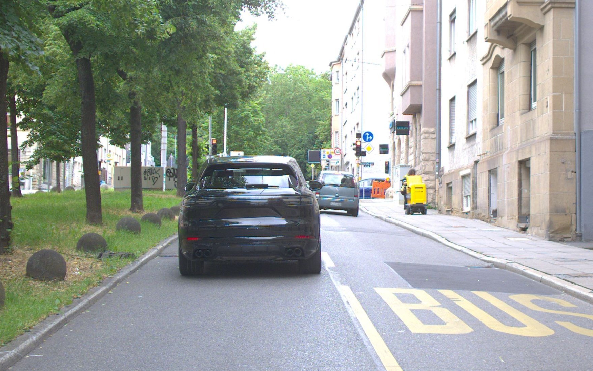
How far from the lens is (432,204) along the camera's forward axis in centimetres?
4291

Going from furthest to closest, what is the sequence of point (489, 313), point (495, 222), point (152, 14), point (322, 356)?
point (495, 222)
point (152, 14)
point (489, 313)
point (322, 356)

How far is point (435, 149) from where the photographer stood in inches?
1923

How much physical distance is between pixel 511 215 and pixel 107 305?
66.5ft

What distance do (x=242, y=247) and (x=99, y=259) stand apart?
320 cm

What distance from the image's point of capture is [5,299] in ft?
36.5

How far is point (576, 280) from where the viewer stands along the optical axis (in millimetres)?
15903

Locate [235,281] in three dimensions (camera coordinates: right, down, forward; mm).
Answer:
(-806, 1269, 15357)

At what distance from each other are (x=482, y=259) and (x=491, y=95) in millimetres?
14824

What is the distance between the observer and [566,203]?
26.2m

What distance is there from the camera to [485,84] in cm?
3715

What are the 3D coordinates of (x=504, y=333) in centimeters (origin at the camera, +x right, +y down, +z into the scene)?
(195, 137, 1090)

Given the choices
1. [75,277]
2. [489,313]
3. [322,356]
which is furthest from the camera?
[75,277]

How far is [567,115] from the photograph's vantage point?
26298mm

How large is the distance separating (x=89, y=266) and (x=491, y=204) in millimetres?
20327

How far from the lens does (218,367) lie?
8993 mm

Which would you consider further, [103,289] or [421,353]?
[103,289]

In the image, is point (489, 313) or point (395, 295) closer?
point (489, 313)

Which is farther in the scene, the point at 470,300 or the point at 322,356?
the point at 470,300

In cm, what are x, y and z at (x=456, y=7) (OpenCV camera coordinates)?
(592, -655, 4305)

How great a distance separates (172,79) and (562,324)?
1679cm

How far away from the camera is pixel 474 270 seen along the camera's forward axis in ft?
59.8

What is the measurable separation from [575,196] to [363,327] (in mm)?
15977
